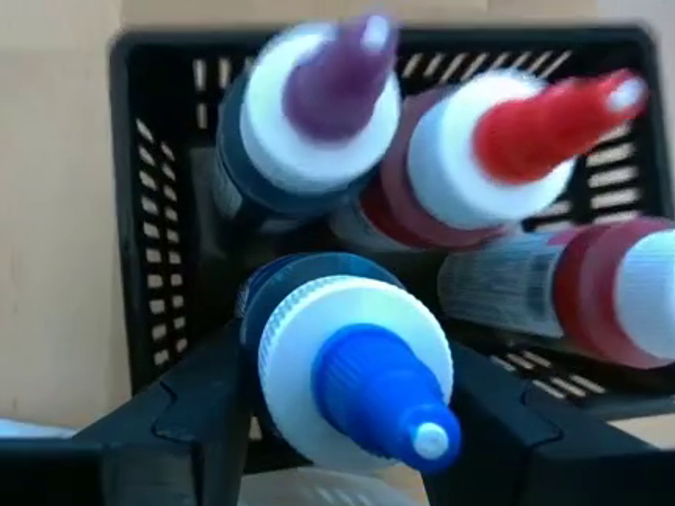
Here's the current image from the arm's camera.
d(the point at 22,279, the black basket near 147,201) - 63mm
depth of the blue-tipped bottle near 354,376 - 62mm
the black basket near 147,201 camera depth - 134mm
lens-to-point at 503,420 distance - 67mm
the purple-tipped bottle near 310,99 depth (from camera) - 79mm
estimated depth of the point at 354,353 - 65mm
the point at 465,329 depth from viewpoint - 188mm
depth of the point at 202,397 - 68mm
